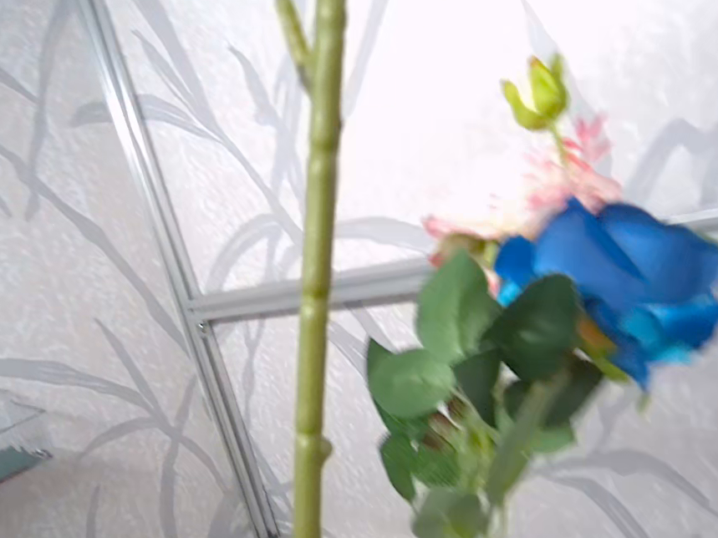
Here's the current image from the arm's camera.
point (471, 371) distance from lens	20 centimeters
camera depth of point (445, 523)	21 centimeters
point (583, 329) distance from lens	20 centimeters
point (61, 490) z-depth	69 centimeters
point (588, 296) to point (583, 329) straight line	1 centimeter
